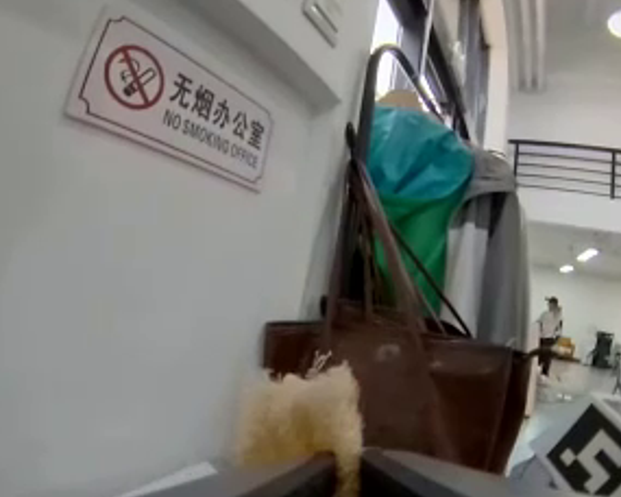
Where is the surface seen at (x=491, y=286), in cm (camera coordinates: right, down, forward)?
(35.6, 6.9, 58.9)

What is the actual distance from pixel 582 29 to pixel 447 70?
3762 millimetres

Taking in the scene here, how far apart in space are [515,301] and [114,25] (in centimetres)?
73.2

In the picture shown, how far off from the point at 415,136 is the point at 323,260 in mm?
321

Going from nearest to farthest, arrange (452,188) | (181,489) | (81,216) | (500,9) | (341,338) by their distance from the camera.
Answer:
1. (181,489)
2. (81,216)
3. (341,338)
4. (452,188)
5. (500,9)

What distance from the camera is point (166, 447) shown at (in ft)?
1.104

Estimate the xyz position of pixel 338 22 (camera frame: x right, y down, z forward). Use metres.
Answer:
(0.040, -0.361, 0.482)

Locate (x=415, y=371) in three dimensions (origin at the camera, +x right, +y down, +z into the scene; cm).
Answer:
(13.3, 15.6, 38.4)

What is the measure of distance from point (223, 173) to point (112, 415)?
30.0 cm

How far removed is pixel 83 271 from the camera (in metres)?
0.272

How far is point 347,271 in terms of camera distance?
1.769 feet

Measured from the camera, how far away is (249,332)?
45.1cm

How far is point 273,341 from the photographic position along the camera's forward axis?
0.468m

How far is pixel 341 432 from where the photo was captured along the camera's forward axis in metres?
0.106

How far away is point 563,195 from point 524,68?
1.914 m

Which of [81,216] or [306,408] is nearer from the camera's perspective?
[306,408]

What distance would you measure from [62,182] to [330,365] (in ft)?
1.248

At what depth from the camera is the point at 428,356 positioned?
38.6 centimetres

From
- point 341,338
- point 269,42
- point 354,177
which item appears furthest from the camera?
point 354,177

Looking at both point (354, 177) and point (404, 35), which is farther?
point (404, 35)

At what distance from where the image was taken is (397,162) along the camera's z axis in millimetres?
618

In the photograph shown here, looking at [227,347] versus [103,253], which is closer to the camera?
[103,253]

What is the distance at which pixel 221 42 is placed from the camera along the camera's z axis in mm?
371
